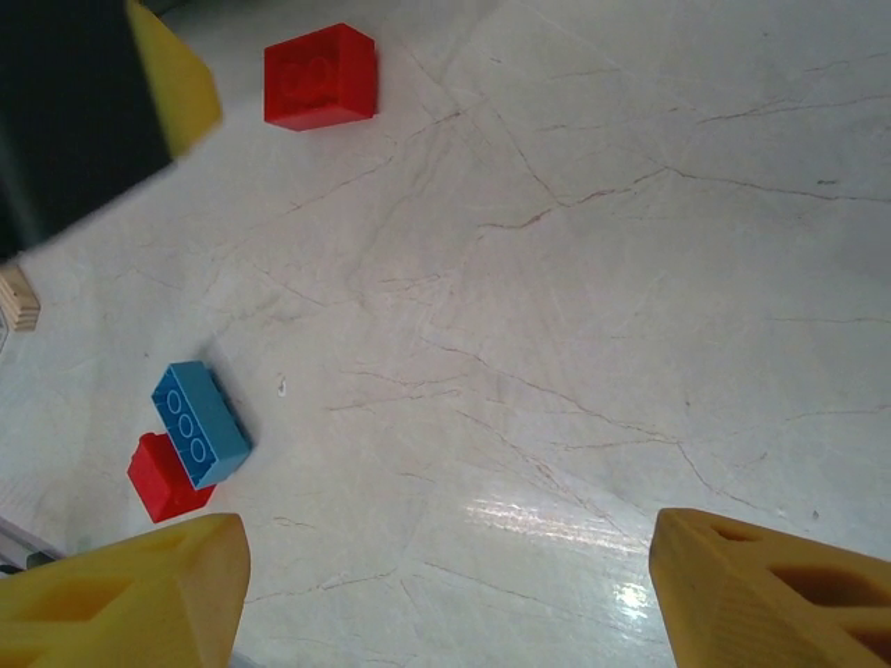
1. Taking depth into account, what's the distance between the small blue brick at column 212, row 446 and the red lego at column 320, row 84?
0.185 metres
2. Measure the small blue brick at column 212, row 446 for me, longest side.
0.068 metres
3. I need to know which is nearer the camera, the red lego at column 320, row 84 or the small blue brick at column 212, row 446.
The red lego
